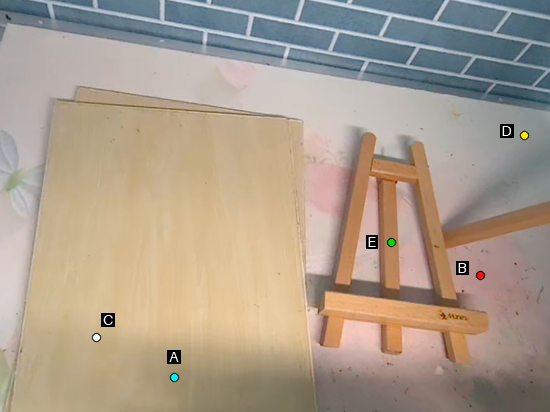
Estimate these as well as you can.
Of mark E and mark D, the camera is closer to mark E.
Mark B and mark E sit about 130 mm from each other.
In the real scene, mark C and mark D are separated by 669 mm, point to point.
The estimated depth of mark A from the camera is 486 mm.
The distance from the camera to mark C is 489 mm.
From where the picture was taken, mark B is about 630 mm away.
